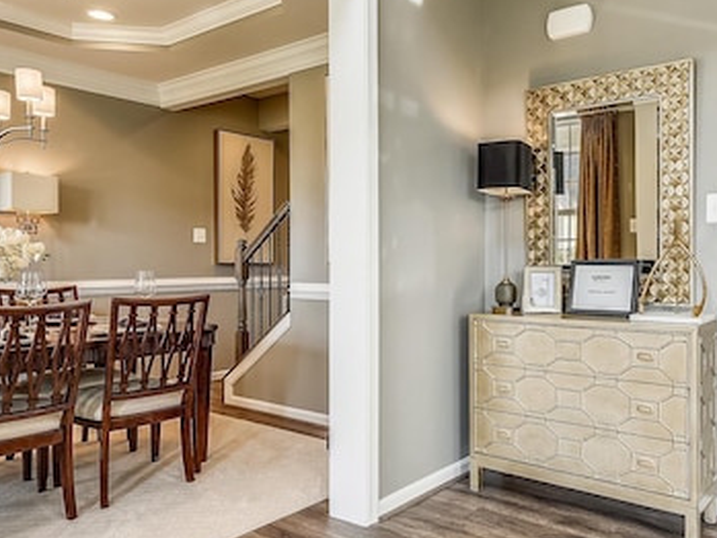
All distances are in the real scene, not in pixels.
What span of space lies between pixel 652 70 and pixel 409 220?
1.31m

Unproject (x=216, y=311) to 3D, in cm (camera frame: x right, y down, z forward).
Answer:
(-134, 41, 619)

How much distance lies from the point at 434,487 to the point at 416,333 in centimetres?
78

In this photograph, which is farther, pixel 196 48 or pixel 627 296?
pixel 196 48

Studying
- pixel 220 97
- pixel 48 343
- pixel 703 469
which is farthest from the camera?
pixel 220 97

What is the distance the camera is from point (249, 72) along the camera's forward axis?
16.5ft

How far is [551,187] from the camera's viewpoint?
10.2 ft

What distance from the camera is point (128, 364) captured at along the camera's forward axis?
10.2 feet

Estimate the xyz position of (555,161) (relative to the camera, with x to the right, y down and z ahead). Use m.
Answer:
(1.02, -0.55, 3.09)

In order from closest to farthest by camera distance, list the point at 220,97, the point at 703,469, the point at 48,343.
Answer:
the point at 703,469 < the point at 48,343 < the point at 220,97

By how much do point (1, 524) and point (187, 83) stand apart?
12.6 feet

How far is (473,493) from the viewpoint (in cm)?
296

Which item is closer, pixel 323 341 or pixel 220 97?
pixel 323 341

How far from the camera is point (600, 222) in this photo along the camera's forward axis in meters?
2.93

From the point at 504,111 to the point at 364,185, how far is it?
113 cm

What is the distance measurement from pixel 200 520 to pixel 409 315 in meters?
1.28

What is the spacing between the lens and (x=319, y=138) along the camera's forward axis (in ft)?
15.1

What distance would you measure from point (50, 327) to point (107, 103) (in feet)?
10.2

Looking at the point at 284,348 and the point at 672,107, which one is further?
the point at 284,348

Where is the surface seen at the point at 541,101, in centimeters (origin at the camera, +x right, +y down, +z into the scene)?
(95, -86, 312)

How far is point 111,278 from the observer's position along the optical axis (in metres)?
5.55

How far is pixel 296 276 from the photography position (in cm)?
469

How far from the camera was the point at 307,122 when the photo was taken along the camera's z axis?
4661 mm
